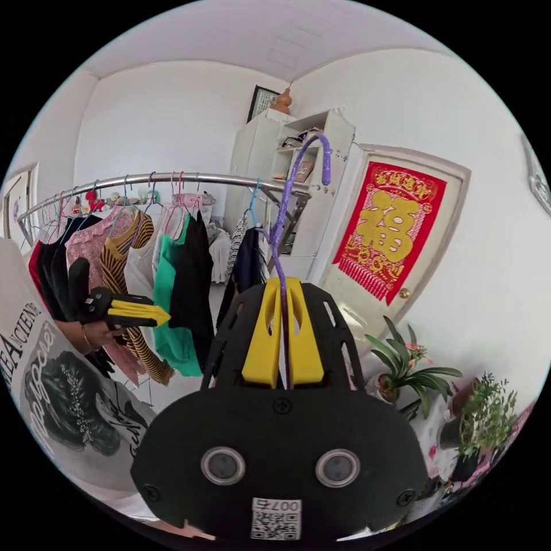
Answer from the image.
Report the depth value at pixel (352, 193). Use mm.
1199 millimetres
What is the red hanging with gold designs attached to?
It is hanging on the white door.
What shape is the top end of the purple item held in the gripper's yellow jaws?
It is curved over into a hook.
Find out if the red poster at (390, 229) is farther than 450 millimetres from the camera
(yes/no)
yes
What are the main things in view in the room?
Clothes rack, clothes, hangers, grippers, cabinet, door, potted plants
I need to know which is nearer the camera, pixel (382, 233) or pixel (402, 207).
pixel (402, 207)
